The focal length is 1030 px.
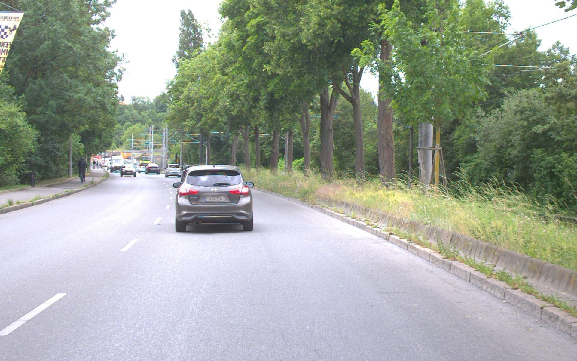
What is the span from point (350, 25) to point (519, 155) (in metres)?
29.8

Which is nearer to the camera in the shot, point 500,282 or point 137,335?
point 137,335

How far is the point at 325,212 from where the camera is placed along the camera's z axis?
32.0 meters

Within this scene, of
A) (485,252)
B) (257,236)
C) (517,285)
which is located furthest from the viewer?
(257,236)

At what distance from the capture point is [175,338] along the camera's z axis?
9081mm

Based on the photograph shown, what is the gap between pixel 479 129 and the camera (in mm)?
68170

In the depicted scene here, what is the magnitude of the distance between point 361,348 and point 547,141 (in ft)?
166

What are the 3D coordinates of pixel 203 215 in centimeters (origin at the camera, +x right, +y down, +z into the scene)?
(-179, 84, 2226)

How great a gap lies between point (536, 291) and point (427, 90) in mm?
18485

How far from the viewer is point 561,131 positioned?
179 ft

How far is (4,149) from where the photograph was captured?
48.3m

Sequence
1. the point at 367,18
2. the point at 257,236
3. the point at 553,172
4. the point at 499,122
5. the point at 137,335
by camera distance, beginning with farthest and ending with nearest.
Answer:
the point at 499,122, the point at 553,172, the point at 367,18, the point at 257,236, the point at 137,335

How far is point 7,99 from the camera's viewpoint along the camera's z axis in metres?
52.5

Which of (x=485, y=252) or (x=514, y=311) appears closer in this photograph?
(x=514, y=311)

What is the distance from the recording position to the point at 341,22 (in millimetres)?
33673

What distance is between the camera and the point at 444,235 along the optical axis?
17.9m

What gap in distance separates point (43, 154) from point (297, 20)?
2683cm

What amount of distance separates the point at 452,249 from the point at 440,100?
1407 centimetres

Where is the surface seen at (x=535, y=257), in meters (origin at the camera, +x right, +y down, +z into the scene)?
(3.12, 1.00, 12.91)

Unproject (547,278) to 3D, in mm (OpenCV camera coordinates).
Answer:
(2967, 1148, 11682)

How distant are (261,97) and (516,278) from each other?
39668 mm

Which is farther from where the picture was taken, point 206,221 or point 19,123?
point 19,123

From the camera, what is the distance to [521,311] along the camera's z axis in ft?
35.2
